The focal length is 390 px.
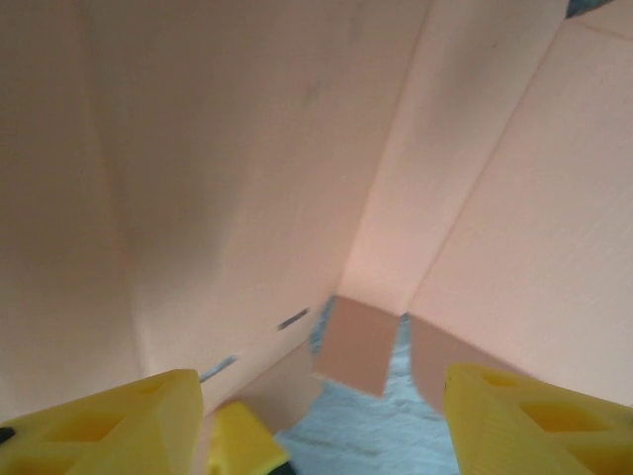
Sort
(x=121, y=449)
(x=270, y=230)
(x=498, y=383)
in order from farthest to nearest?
(x=270, y=230) > (x=498, y=383) > (x=121, y=449)

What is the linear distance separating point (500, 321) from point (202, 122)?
0.539 ft

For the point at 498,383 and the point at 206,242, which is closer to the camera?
the point at 498,383

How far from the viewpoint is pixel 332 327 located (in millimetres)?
214

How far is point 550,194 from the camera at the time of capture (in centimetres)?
14.4

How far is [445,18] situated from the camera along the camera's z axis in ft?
0.436

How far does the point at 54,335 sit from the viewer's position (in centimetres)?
8.7

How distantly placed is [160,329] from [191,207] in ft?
0.142

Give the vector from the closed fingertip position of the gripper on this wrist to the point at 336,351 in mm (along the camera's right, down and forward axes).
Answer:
(9, 25, 111)

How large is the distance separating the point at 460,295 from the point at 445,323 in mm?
22

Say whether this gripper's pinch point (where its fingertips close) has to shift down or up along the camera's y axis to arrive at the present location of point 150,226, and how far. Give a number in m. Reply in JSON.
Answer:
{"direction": "up", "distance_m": 0.038}

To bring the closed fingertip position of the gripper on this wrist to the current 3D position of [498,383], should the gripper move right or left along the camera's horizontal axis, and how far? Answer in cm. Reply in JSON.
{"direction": "right", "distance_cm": 3.6}

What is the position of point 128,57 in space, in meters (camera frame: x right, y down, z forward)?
(-0.033, -0.031, 0.066)

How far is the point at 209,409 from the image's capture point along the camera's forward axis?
0.617ft

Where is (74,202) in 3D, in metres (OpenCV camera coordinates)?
(-0.046, -0.007, 0.073)

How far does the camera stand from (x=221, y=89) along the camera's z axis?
8.4cm

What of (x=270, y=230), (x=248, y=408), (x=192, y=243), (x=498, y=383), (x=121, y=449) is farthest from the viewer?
(x=248, y=408)

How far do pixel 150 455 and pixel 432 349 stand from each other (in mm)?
167

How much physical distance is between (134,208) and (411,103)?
0.114 metres

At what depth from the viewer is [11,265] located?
0.070 metres

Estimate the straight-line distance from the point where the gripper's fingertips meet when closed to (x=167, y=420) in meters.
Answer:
0.035

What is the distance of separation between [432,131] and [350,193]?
0.042m

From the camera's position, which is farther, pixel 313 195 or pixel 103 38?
pixel 313 195

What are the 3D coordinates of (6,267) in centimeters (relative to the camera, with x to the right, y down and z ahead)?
(-5.7, 0.5, 7.0)

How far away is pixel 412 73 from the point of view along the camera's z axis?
0.145 metres

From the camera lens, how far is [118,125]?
71 millimetres

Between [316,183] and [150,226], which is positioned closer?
[150,226]
